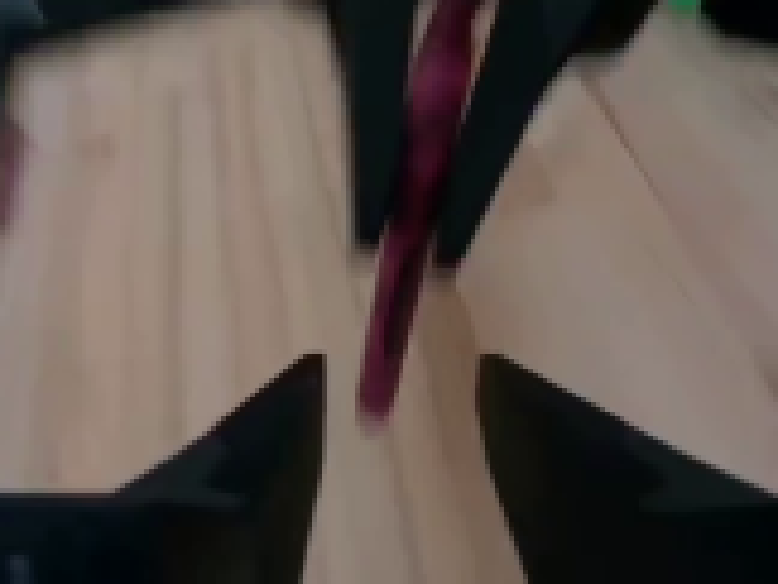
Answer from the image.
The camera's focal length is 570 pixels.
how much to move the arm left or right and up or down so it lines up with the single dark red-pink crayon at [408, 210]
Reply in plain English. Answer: Needs 0.002 metres to the left and 0.035 metres up to point at the single dark red-pink crayon at [408, 210].
